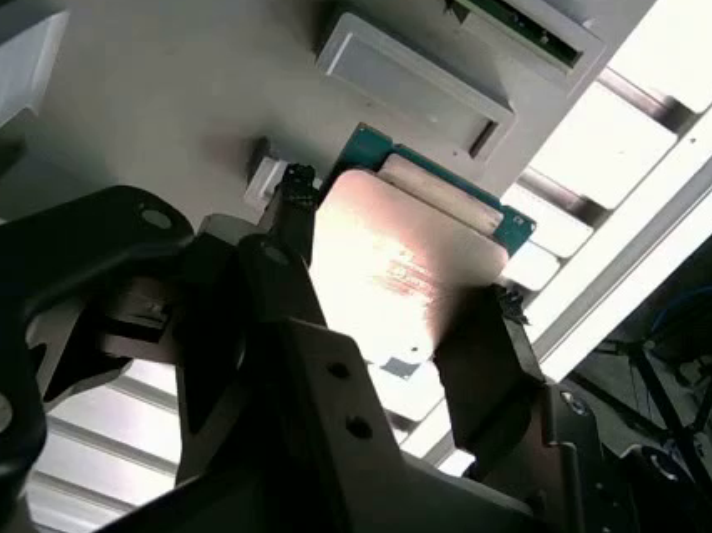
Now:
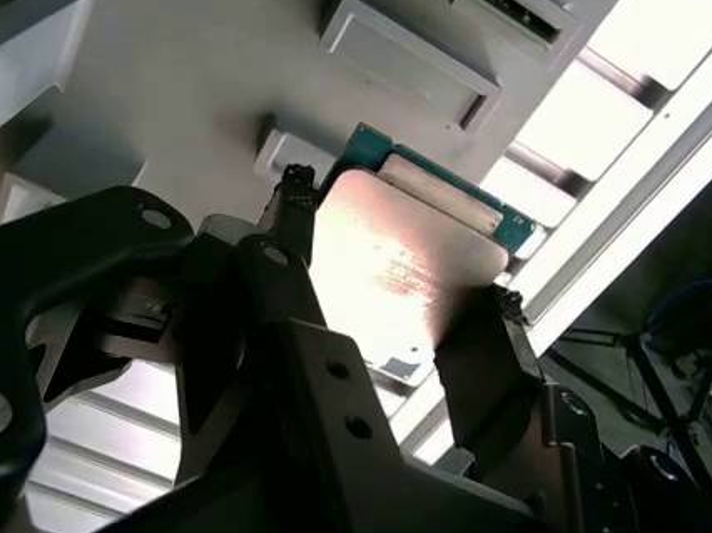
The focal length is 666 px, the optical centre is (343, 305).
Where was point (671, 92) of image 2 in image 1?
[697, 115]
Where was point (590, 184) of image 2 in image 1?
[608, 212]
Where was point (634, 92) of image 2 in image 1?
[656, 115]
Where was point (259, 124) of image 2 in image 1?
[251, 150]
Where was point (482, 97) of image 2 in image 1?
[493, 124]
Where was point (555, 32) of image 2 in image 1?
[576, 55]
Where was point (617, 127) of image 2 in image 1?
[638, 151]
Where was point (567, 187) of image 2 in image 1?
[582, 215]
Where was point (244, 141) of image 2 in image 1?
[234, 167]
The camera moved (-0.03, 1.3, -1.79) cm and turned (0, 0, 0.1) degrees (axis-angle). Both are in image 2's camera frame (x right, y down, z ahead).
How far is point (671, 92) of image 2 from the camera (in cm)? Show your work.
Match in image 1: (697, 115)
Lens distortion: small
Corrected for the turn = (697, 115) rotated by (0, 0, -0.1) degrees = (697, 114)
Parallax in x = 697 - 671 = 26 px
Pixels from centre = 697 - 343 = 354 px
Depth = (focal length * move right - pixels from centre * move ahead) / parallax = (666 * (-0.03) - 354 * (-1.79)) / 26 = (-19.98 - (-633.66)) / 26 = 613.68 / 26 = 23.6 cm
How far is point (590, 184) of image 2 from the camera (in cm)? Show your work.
Match in image 1: (608, 212)
Lens distortion: small
Corrected for the turn = (608, 212) rotated by (0, 0, -0.1) degrees = (608, 212)
Parallax in y = 212 - 184 = 28 px
Pixels from centre = 212 - 305 = -93 px
Depth = (focal length * move down - pixels from centre * move ahead) / parallax = (666 * 1.3 - (-93) * (-1.79)) / 28 = (865.8 - 166.47) / 28 = 699.33 / 28 = 25.0 cm
